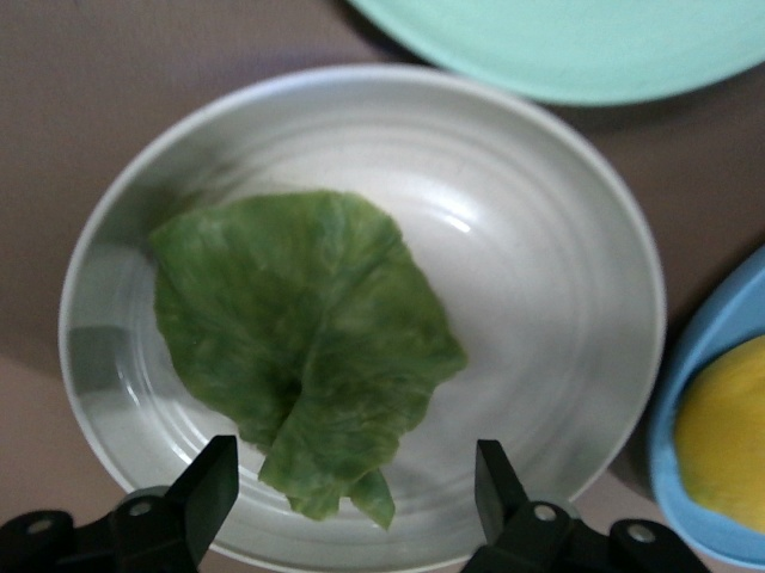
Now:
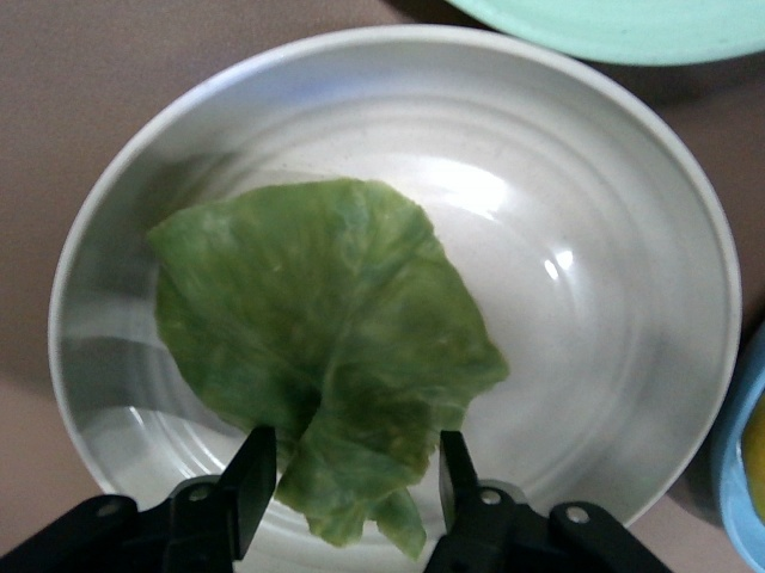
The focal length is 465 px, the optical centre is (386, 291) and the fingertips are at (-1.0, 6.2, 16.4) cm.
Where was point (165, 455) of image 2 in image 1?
[159, 434]
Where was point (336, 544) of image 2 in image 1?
[315, 519]
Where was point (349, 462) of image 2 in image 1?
[328, 444]
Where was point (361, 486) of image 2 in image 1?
[338, 467]
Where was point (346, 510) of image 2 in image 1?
[324, 490]
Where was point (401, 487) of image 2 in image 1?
[374, 467]
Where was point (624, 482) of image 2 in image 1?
[572, 459]
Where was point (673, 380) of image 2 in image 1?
[612, 370]
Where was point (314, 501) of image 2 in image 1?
[295, 482]
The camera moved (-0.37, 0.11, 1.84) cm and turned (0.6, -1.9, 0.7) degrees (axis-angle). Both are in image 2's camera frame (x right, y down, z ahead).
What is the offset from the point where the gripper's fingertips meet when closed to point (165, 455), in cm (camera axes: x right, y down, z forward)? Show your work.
Same point in image 1: (159, 434)
Lens distortion: small
Without the rotation = (159, 434) rotated by (-0.6, 1.9, -0.7) degrees = (179, 440)
Parallax in y = 440 - 455 = -15 px
Pixels from centre = 440 - 291 = 149 px
Depth = (focal length * move down - pixels from centre * move ahead) / parallax = (465 * 0.11 - 149 * 1.84) / (-15) = (51.15 - 274.16) / (-15) = -223.01 / (-15) = 14.9 cm
Right of the camera = (x - centre x) * depth / focal length = (165 - 386) * 14.9 / 465 = -7.1 cm
Down from the camera = (y - centre y) * depth / focal length = (455 - 291) * 14.9 / 465 = 5.3 cm
Offset = (right, down, depth) - fingertips = (-7.1, 5.3, 14.9) - (-1.0, 6.2, 16.4) = (-6.1, -0.9, -1.5) cm
Would the fingertips close on that exact spot? no
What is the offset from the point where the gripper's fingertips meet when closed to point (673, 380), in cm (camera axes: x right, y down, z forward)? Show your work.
Same point in image 1: (612, 370)
Lens distortion: small
Without the rotation = (612, 370) rotated by (-0.6, 1.9, -0.7) degrees = (633, 373)
Parallax in x = 633 - 673 = -40 px
Pixels from centre = 633 - 386 = 247 px
Depth = (focal length * move right - pixels from centre * move ahead) / parallax = (465 * (-0.37) - 247 * 1.84) / (-40) = (-172.05 - 454.48) / (-40) = -626.53 / (-40) = 15.7 cm
Right of the camera = (x - centre x) * depth / focal length = (673 - 386) * 15.7 / 465 = 9.7 cm
Down from the camera = (y - centre y) * depth / focal length = (380 - 291) * 15.7 / 465 = 3.0 cm
Offset = (right, down, depth) - fingertips = (9.7, 3.0, 15.7) - (-1.0, 6.2, 16.4) = (10.7, -3.2, -0.7) cm
Would the fingertips close on that exact spot? no
